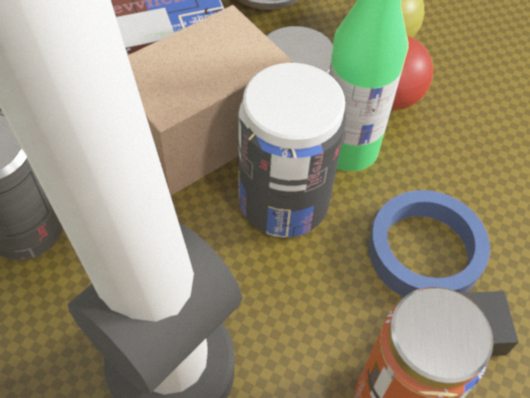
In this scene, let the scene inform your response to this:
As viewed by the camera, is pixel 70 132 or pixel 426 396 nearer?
pixel 70 132

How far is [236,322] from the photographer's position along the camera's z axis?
0.556 metres

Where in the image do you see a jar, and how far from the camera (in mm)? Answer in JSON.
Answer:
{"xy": [289, 148], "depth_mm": 495}

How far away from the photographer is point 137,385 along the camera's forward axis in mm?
422

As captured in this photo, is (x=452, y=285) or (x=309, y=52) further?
(x=309, y=52)

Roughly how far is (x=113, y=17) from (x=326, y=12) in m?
0.541

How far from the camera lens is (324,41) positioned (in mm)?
693

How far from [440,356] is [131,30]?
1.430 feet

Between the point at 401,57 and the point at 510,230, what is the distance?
198mm

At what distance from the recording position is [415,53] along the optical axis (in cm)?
64.1

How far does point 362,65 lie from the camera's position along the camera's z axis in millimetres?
531

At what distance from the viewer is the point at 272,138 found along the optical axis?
491 millimetres

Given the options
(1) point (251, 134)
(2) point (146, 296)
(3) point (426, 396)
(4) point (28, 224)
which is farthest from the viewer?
(4) point (28, 224)

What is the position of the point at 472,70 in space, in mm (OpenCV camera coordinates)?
(223, -139, 726)

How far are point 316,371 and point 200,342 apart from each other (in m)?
0.147

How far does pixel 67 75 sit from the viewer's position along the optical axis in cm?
25.3

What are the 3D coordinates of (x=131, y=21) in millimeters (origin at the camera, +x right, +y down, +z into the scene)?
(-132, -175, 666)

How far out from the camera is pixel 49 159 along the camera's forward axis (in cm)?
28.5
